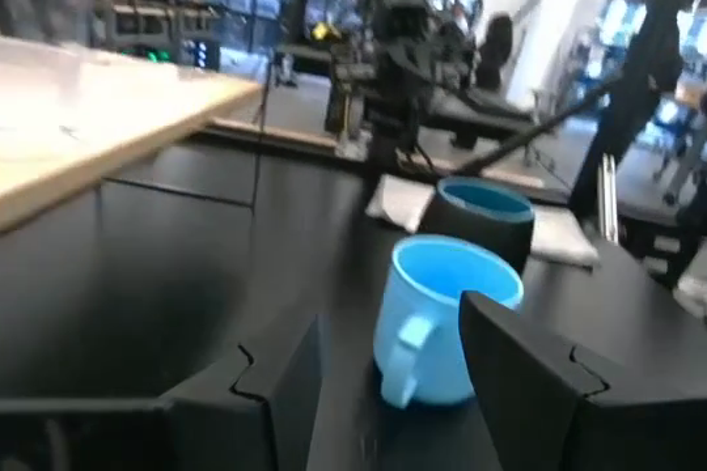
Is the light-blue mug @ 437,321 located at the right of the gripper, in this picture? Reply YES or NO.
YES.
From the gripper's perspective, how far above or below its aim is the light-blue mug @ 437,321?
Down 76 mm.
